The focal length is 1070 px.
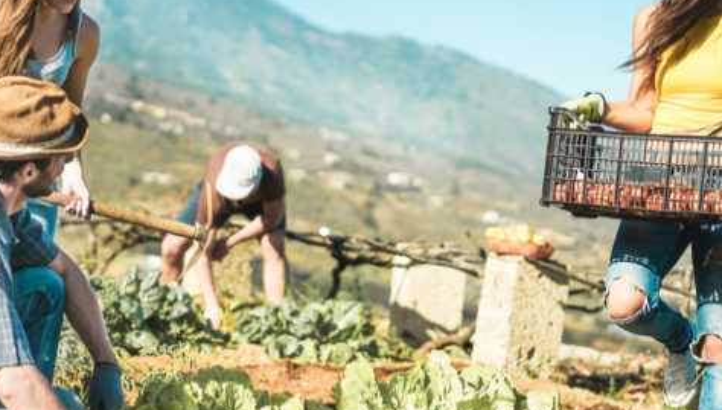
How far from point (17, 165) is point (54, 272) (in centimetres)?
49

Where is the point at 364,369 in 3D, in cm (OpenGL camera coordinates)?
(1, -60, -390)

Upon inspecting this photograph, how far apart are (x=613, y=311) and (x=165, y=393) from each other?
1465 millimetres

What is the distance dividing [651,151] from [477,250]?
158 inches

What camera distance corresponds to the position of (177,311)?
19.6 feet

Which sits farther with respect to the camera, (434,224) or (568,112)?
(434,224)

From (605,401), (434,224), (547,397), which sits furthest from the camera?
(434,224)

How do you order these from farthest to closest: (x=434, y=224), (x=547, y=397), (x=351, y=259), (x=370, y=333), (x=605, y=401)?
1. (x=434, y=224)
2. (x=351, y=259)
3. (x=370, y=333)
4. (x=605, y=401)
5. (x=547, y=397)

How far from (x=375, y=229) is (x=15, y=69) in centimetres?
5890

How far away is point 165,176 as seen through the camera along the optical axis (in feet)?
171

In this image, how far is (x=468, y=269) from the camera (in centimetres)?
728

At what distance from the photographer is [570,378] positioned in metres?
6.90

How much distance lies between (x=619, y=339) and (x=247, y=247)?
21672mm

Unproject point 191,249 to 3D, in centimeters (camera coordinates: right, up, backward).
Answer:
(-123, -32, -773)

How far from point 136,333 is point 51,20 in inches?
98.5

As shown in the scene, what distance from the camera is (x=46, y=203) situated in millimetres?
3830

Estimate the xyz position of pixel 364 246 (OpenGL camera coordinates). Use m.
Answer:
(0.03, -0.30, -7.80)

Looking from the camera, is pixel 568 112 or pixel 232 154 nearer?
pixel 568 112

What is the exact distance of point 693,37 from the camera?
358cm

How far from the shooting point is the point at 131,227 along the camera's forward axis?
9.07 metres

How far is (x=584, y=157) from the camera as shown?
137 inches

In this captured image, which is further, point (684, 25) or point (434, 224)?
point (434, 224)

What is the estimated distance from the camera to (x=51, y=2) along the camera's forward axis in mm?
3546
